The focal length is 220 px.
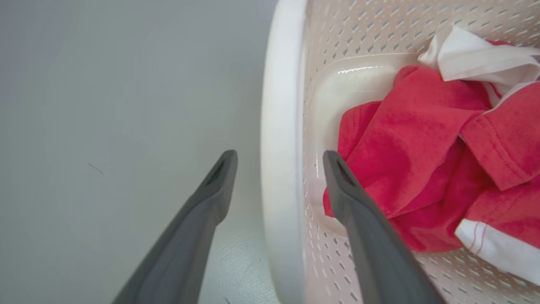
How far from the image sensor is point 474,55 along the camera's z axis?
0.152 metres

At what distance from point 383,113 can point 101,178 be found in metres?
0.367

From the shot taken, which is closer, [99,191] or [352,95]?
[352,95]

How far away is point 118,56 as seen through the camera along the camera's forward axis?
0.994ft

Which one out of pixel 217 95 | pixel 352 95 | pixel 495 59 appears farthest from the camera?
pixel 217 95

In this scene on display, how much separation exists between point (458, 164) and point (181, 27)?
0.354 m

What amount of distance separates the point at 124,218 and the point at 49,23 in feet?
1.018

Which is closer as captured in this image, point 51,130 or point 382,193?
point 382,193

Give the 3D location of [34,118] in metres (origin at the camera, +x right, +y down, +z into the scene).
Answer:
(-0.349, -0.049, 0.307)

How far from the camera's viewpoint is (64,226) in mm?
312

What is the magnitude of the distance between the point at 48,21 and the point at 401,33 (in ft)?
1.544

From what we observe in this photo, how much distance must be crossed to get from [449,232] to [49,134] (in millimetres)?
490

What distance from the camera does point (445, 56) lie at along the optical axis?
165mm

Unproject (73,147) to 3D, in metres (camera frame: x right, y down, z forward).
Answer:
(-0.285, -0.007, 0.309)

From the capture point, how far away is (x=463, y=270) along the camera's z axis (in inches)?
6.68

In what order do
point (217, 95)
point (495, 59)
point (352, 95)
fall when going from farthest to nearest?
point (217, 95), point (352, 95), point (495, 59)

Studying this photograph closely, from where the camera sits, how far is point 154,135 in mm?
306

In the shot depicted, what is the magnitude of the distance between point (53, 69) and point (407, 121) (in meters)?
0.454

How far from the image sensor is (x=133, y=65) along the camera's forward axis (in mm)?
303

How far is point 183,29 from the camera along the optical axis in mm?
300

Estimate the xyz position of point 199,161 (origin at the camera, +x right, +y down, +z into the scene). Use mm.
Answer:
(-94, 12, 290)

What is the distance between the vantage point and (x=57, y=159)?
1.017 ft

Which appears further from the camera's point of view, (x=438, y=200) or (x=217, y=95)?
(x=217, y=95)
